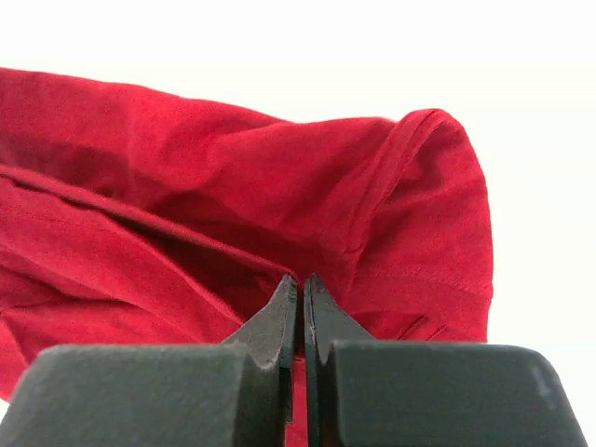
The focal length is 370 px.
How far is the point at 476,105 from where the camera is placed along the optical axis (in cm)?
14.7

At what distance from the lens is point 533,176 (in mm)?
149

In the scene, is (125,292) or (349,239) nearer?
(349,239)

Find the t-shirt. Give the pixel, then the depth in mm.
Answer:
(233, 186), 172 mm

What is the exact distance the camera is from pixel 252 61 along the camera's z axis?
162 mm

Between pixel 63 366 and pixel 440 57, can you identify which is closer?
pixel 63 366

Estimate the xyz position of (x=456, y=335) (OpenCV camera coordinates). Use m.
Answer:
(0.072, 0.049, 0.165)

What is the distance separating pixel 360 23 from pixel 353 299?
11.9cm

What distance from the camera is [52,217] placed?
201 millimetres

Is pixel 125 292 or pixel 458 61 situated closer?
pixel 458 61

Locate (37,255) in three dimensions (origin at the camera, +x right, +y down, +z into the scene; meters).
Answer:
(-0.146, 0.016, 0.206)

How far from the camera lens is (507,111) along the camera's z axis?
14.4 cm

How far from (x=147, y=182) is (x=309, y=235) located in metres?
0.087

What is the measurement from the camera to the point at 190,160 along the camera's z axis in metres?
0.175

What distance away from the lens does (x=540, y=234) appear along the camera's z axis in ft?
0.510

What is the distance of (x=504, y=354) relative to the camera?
0.112 ft

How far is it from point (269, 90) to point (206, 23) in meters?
0.040

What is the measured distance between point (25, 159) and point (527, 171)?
0.257 meters
